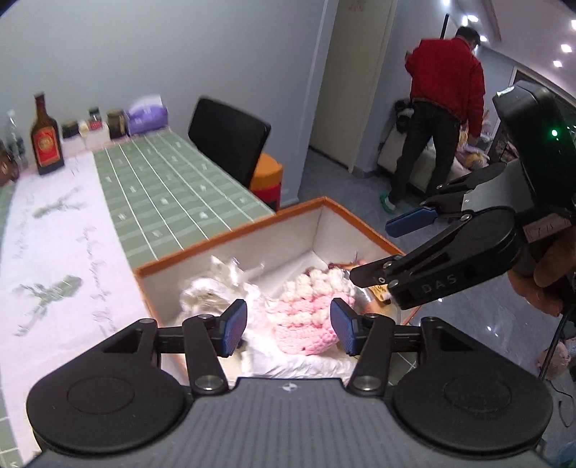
Prompt: hey which is further back, point x=166, y=75 or point x=481, y=297
Response: point x=481, y=297

Prompt: please estimate depth for point x=93, y=331
(in mm) Number only.
Response: 281

Prompt: Point x=261, y=253 is how far from the camera? (in mm) Number only.
Response: 376

Prompt: Say the depth of point x=282, y=202. (in mm) Number only.
Response: 1746

